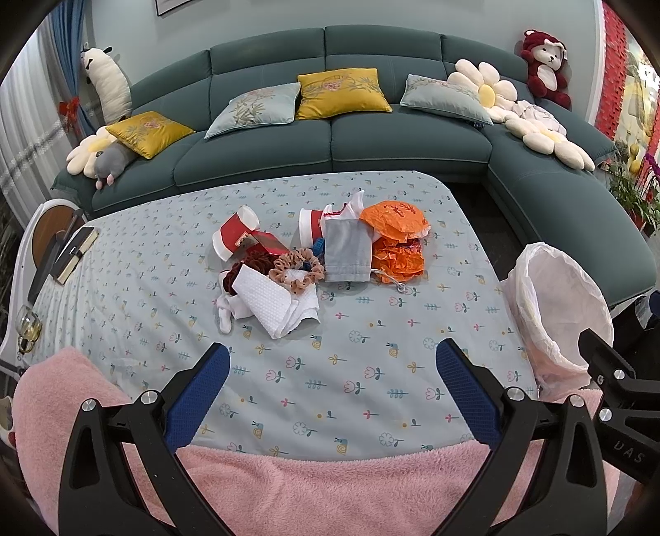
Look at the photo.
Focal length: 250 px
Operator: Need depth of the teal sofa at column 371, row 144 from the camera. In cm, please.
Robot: I'd say 87.7 cm.
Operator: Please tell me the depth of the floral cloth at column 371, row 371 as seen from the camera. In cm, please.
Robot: That's 28.5 cm.
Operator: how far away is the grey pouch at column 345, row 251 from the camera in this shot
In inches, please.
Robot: About 14.5 in from the camera.
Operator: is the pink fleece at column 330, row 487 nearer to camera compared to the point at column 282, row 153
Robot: yes
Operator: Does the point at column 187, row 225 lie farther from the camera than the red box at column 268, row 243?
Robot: yes
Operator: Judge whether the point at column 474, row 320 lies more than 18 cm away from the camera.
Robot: yes
